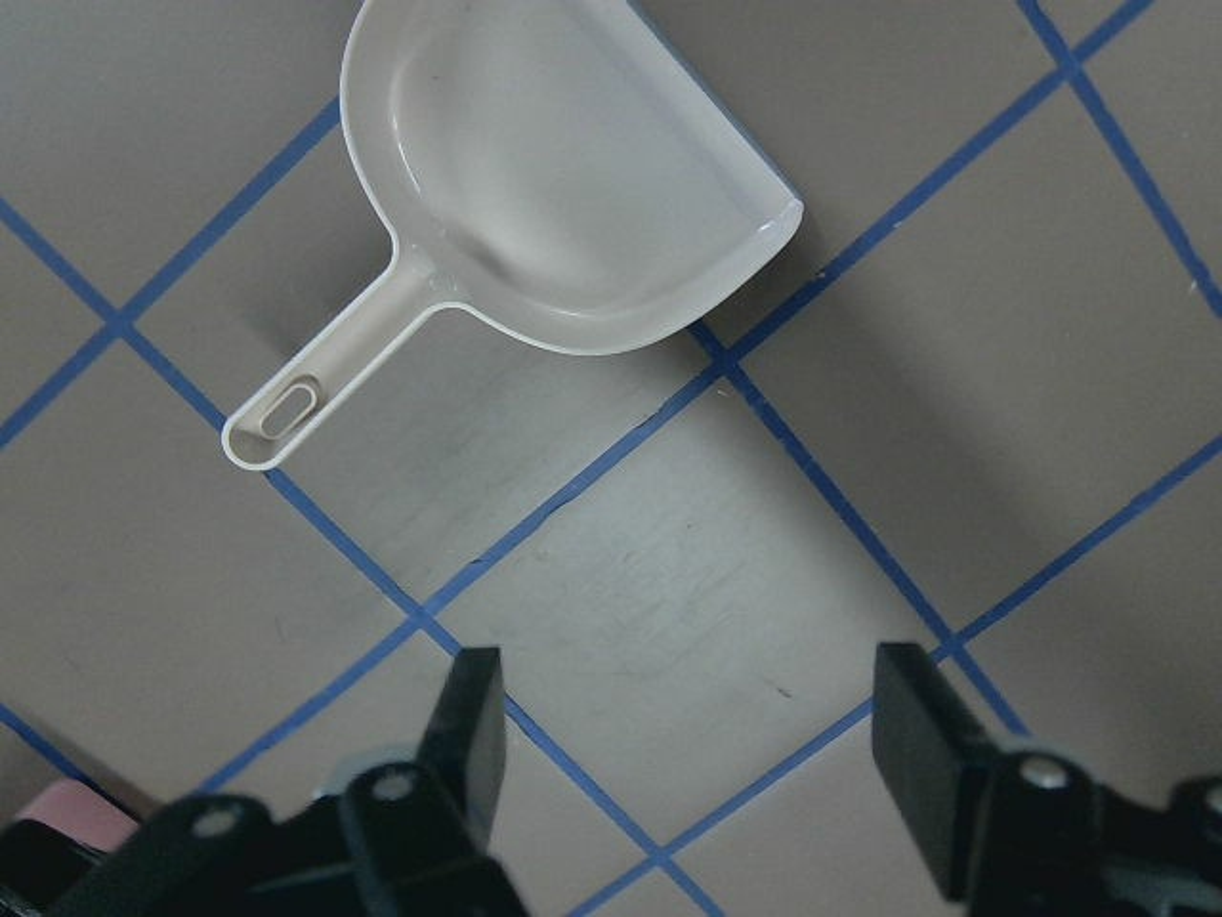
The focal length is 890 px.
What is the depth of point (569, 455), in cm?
52.3
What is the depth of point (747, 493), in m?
0.535
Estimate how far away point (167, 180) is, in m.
0.471
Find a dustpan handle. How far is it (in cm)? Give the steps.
Position in the image: (384, 316)
Edges: (233, 461), (432, 271)
Size in pixels = √((432 - 233)² + (461 - 271)²) = 275 px
True size ≈ 12.9 cm
Distance from the camera = focal length × true size / size in pixels = 890 × 12.9 / 275 = 41.7 cm
